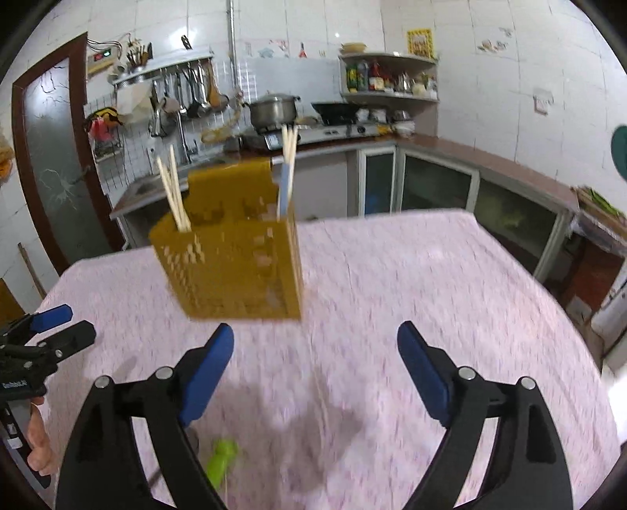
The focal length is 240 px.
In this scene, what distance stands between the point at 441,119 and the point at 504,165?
73.5 centimetres

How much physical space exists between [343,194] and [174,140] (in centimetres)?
104.7

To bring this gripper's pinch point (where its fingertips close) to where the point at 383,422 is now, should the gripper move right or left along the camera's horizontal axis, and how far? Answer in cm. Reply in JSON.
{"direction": "right", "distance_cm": 5.9}

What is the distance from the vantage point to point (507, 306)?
0.24 m

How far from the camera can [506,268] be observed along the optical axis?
300 millimetres

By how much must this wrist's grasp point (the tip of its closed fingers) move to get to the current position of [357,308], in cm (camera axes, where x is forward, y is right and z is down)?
(15.0, 5.0, 2.3)

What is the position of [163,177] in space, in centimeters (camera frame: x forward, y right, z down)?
(24.3, -18.5, -9.9)

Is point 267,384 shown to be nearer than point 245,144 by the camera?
Yes

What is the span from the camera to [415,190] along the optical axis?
1.36m

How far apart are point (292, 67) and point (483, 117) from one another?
1350 mm

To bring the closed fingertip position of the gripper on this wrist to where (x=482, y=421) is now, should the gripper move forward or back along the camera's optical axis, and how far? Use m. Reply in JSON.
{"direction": "back", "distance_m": 0.086}

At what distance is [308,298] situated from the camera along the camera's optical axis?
29.9cm

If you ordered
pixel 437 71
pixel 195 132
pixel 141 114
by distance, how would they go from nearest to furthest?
pixel 141 114, pixel 195 132, pixel 437 71

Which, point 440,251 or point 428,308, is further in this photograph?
point 440,251

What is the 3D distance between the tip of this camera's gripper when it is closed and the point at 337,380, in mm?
113

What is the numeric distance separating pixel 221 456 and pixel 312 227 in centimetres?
38.0

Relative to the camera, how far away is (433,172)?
119.1 centimetres

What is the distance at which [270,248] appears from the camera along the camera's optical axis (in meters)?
0.22

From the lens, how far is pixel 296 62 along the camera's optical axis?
4.077 ft

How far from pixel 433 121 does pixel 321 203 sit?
3.901 ft

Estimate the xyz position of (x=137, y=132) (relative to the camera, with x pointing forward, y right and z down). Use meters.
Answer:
(0.956, -1.007, -0.715)

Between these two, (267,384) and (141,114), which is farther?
(141,114)

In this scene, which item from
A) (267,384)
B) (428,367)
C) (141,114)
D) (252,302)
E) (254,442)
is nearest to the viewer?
(428,367)

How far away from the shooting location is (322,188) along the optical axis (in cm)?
125.1

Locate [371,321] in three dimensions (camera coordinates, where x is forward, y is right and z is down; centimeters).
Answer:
(26.2, 6.5, 7.2)

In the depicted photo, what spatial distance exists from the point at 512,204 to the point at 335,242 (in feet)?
3.53

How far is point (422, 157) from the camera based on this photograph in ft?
3.87
